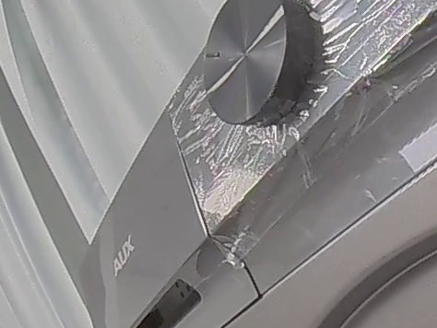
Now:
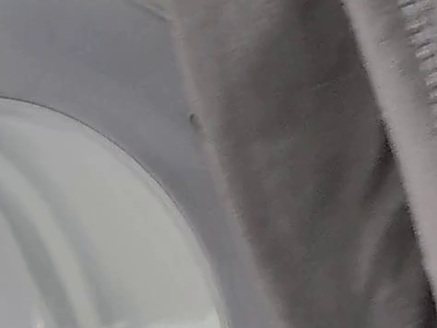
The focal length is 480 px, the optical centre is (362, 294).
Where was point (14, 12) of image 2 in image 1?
out of view
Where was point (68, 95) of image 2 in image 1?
out of view
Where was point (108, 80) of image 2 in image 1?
out of view
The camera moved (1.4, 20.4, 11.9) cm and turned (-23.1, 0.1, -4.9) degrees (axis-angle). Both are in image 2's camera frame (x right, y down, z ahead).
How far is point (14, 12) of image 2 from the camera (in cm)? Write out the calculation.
Match in image 1: out of view, so can't triangulate
Estimated depth ≈ 19.2 cm
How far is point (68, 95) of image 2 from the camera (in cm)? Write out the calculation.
Match in image 1: out of view, so can't triangulate
Estimated depth ≈ 21.2 cm
